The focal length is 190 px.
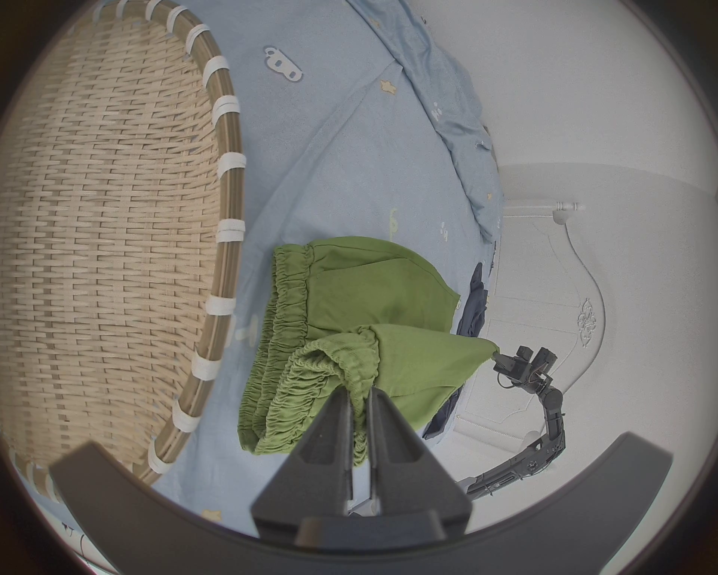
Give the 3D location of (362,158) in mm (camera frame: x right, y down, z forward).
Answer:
(5, -156, 207)

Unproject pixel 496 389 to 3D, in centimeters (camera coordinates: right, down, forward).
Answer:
(67.9, 49.8, 75.5)

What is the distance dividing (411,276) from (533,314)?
954 mm

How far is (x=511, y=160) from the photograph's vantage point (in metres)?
1.131

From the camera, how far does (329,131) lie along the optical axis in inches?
6.64

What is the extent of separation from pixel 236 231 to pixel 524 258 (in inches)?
50.64

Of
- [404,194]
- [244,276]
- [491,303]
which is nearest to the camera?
[244,276]

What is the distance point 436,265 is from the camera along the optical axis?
15.38 inches

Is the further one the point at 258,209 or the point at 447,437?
the point at 447,437

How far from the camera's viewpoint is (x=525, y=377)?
339 millimetres

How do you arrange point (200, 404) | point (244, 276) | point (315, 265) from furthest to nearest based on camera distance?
point (315, 265) > point (244, 276) > point (200, 404)

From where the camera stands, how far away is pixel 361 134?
201mm

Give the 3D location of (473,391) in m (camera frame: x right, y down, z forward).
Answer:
(0.587, 0.526, 0.823)

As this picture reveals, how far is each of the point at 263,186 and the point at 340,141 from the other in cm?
10.9

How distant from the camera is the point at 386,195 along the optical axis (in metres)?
0.247

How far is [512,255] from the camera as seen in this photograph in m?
0.931

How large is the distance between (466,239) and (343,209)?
509 millimetres

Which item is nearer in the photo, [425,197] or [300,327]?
[300,327]

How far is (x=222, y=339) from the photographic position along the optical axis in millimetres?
64

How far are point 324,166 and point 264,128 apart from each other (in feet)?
0.221

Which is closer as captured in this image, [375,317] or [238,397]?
[238,397]

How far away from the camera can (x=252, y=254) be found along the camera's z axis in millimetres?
135

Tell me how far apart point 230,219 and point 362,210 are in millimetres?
176
